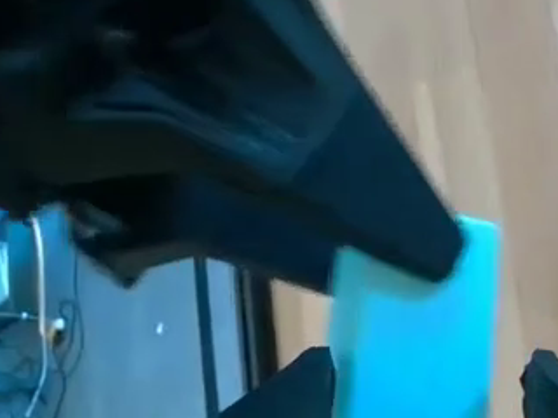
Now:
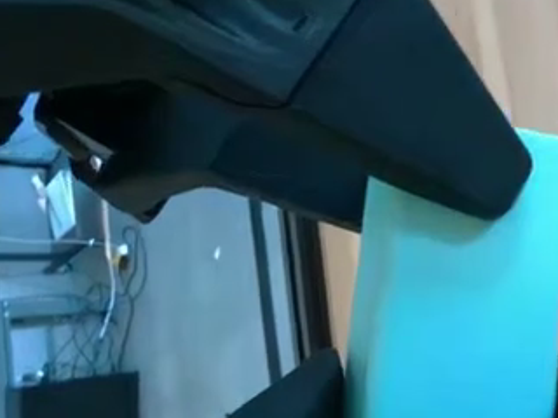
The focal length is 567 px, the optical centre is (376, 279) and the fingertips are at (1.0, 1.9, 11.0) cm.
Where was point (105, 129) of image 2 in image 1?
[118, 212]
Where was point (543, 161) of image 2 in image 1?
[477, 238]
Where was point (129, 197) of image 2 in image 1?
[126, 262]
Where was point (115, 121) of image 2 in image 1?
[127, 205]
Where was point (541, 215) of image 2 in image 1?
[478, 277]
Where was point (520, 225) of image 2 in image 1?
[462, 286]
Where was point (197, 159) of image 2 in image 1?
[195, 233]
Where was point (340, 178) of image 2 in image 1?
[312, 250]
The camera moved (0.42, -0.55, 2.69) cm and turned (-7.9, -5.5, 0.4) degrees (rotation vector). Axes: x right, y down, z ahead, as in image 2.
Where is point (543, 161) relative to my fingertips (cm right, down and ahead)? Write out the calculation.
Match in image 1: (477, 238)
Lens distortion: small
Without the rotation = (477, 238) rotated by (7.9, 5.5, -0.4) degrees = (536, 155)
Shift in x = 536 - 543 = -7 px, too small to triangulate
Depth ≈ 9.1 cm
Right of the camera = (x - centre x) × depth / focal length = (543 - 376) × 9.1 / 567 = 2.7 cm
Down from the camera = (y - centre y) × depth / focal length = (161 - 279) × 9.1 / 567 = -1.9 cm
Offset = (right, down, depth) - fingertips = (2.7, -1.9, 9.1) - (1.0, 1.9, 11.0) = (1.7, -3.8, -1.9) cm
Would closing now pinch that exact spot? no
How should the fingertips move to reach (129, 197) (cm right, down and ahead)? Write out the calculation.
Match in image 1: (126, 262)
Lens distortion: small
Without the rotation = (126, 262) rotated by (7.9, 5.5, -0.4) degrees = (185, 186)
Shift in x = 185 - 129 = 56 px
Pixels from centre = 185 - 376 = -191 px
Depth = (focal length × move right - pixels from centre × move ahead) / shift = (567 × 0.42 - (-191) × 2.69) / 56 = (238.14 - (-513.79)) / 56 = 751.93 / 56 = 13.4 cm
Right of the camera = (x - centre x) × depth / focal length = (129 - 376) × 13.4 / 567 = -5.8 cm
Down from the camera = (y - centre y) × depth / focal length = (197 - 279) × 13.4 / 567 = -1.9 cm
Offset = (right, down, depth) - fingertips = (-5.8, -1.9, 13.4) - (1.0, 1.9, 11.0) = (-6.8, -3.8, 2.4) cm
Would closing now pinch that exact spot? no
